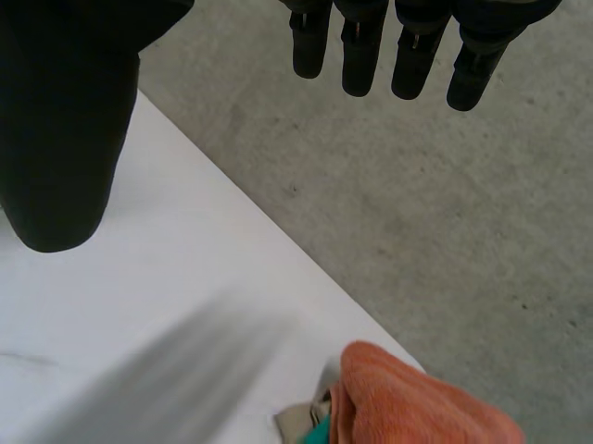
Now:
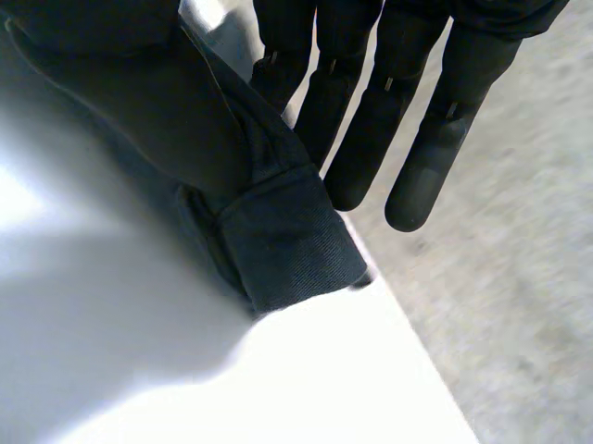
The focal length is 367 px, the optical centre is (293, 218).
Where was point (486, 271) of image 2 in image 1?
[341, 195]
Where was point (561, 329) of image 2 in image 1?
[395, 221]
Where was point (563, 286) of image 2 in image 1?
[390, 191]
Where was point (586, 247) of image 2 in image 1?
[397, 160]
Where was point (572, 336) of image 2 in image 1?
[402, 223]
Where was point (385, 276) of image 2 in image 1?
[277, 220]
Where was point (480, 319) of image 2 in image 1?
[346, 230]
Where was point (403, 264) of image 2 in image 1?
[286, 206]
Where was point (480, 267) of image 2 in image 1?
[337, 193]
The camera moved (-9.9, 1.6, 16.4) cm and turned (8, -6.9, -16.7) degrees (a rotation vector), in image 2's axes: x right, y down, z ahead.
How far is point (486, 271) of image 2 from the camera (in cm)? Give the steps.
Same point in image 1: (341, 195)
Lens distortion: small
Corrected for the turn = (341, 195) rotated by (-8, 6.9, 16.7) degrees = (384, 267)
Disparity in x = 384 - 486 = -102 px
Pixels from centre = 384 - 293 = 91 px
Depth = (focal length * move right - pixels from centre * move ahead) / disparity = (367 * (-9.9) - 91 * 16.4) / (-102) = (-3633.3 - 1492.4) / (-102) = -5125.7 / (-102) = 50.3 cm
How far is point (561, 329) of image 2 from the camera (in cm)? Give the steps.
Same point in image 1: (395, 221)
Lens distortion: small
Corrected for the turn = (395, 221) rotated by (-8, 6.9, 16.7) degrees = (433, 311)
Disparity in x = 433 - 561 = -128 px
Pixels from centre = 433 - 293 = 140 px
Depth = (focal length * move right - pixels from centre * move ahead) / disparity = (367 * (-9.9) - 140 * 16.4) / (-128) = (-3633.3 - 2296) / (-128) = -5929.3 / (-128) = 46.3 cm
